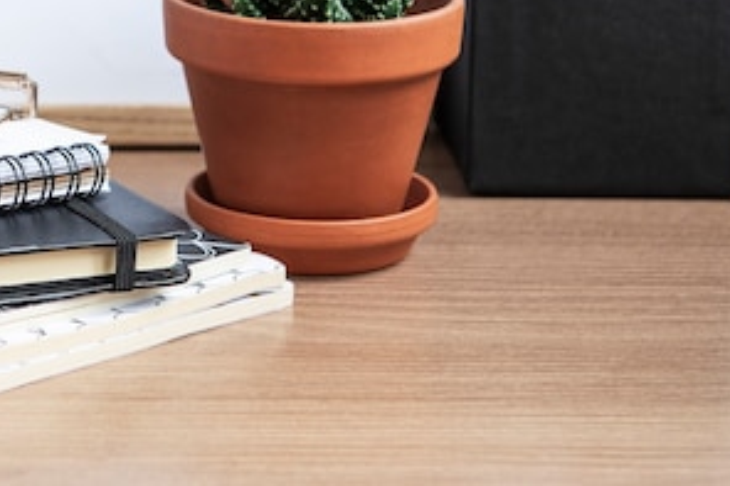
distance from camera to the black pencil holder (cm)? Digits only.

106.4

how far apart the point at 541,203 and the terracotta flower pot at 311,102
Give it in cm. Digits only.

12.5

Give the depth of the terracotta flower pot relative to the camera. Give it in cm. Digits only.

98.4

What's the depth to the point at 541,203 (cm)? Digits only.

107.0

what is distance of the point at 144,235 to the camera
Give it in cm. Digits only.

93.2

the depth at the point at 489,260 (cm)? Digits only.

101.2

